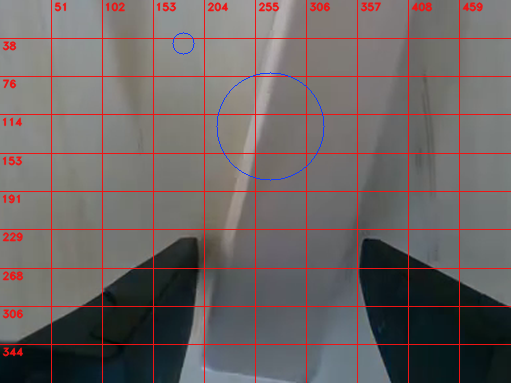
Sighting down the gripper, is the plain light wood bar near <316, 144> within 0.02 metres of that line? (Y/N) N.
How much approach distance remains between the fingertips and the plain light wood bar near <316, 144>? 0.006 metres.
